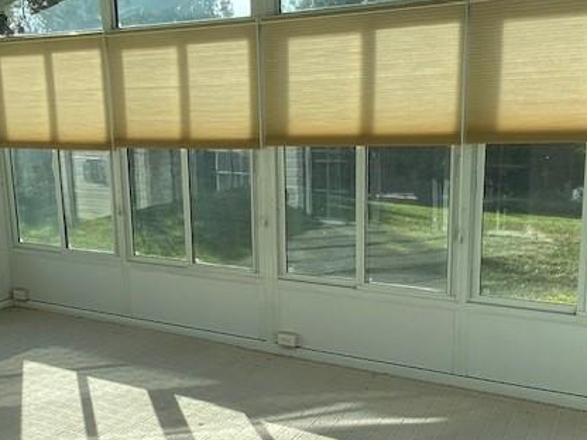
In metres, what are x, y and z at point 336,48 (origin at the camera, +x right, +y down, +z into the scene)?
(0.25, -1.01, 3.91)

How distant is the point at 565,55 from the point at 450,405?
1951 millimetres

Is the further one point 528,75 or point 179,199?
point 179,199

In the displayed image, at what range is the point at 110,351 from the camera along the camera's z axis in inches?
178

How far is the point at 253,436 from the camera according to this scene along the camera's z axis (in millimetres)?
3349

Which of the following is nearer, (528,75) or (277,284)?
(528,75)

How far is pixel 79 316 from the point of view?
5275 mm

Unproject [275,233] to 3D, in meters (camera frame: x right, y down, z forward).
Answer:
(-0.12, 0.09, 4.38)

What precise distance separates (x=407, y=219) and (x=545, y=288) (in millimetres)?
860

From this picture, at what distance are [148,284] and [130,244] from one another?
342 millimetres

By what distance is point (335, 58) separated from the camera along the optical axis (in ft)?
12.9

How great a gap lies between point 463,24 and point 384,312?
1.74 m

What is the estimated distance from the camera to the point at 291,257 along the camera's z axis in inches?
174

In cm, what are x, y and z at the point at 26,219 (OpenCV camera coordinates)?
(-228, -1, 547)

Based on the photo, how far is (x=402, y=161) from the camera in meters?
3.95

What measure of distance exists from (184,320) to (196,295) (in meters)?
0.24

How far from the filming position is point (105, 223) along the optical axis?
5.06 metres

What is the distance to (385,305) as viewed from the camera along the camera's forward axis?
4.11 meters

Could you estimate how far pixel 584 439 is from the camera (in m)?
3.34

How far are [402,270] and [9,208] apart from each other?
11.3 feet
